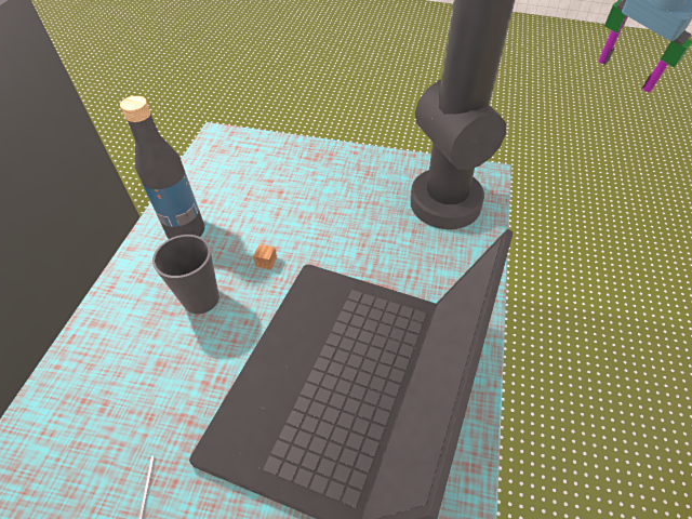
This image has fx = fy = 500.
What's the distance from my viewpoint to the cup at 185,261? Answer: 70.0 centimetres.
So how far is the cup at 185,261 from the spot at pixel 212,367? Answer: 15.0 centimetres.
Estimate the real-world distance between the block at 265,256 and the bottle at 162,173. Answer: 17.8 centimetres.
Can you measure the laptop at 356,396 to the spot at pixel 473,42? Answer: 44.7 centimetres.
Say which is nearer to the lens: the block at 265,256 or the laptop at 356,396. Answer: The laptop.
